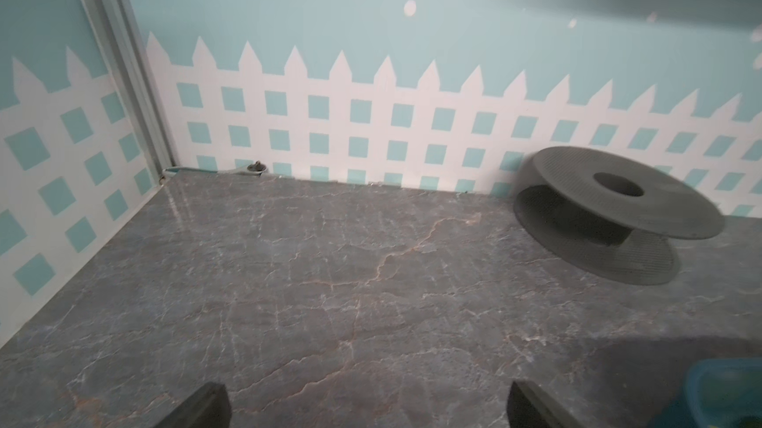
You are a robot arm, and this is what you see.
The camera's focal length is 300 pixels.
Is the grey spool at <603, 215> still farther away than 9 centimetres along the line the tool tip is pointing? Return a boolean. True
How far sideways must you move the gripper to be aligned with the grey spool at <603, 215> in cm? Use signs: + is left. -25.1
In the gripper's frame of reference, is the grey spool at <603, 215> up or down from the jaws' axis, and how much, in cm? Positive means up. -3.5
